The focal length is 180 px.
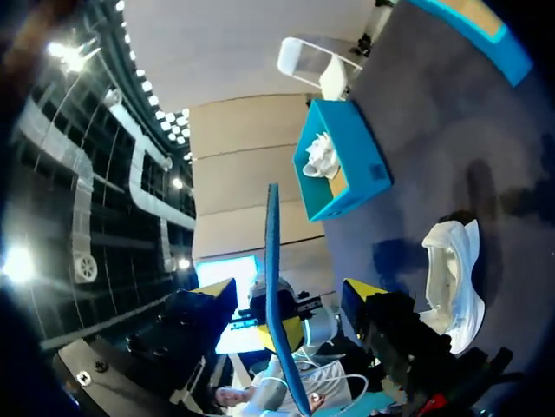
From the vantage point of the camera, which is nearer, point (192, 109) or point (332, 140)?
point (332, 140)

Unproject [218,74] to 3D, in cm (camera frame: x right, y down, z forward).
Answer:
(-60.7, -119.0, 113.9)

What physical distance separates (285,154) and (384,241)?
223.7cm

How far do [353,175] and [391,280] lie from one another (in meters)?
0.343

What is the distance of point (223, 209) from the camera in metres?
2.272

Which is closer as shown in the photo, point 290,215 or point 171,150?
point 290,215

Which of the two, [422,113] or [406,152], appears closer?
[422,113]

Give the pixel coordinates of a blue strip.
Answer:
[272,287]

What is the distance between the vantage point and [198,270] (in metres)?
1.678

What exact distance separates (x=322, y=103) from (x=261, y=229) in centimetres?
177.6

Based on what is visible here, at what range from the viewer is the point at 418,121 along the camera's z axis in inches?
11.27

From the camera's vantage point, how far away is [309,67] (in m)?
1.253

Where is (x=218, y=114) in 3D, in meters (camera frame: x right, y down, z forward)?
(-1.032, -1.445, 2.236)

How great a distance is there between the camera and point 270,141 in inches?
96.24

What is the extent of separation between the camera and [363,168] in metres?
0.419

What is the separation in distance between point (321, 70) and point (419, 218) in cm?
164.4

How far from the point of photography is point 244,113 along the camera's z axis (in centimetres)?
231.5

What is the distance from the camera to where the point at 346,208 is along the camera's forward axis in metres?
0.609
